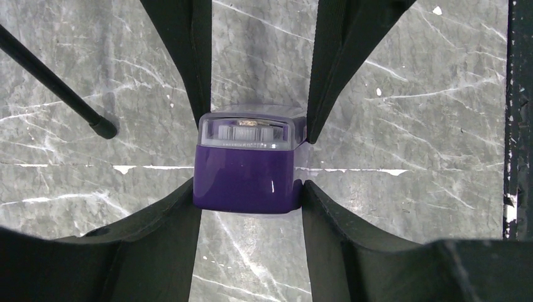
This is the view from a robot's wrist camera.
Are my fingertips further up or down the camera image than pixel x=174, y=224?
up
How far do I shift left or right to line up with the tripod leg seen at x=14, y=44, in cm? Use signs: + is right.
-18.4
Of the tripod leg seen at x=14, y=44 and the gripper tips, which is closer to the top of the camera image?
the tripod leg seen at x=14, y=44
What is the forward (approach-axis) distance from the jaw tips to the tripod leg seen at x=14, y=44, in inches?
4.3
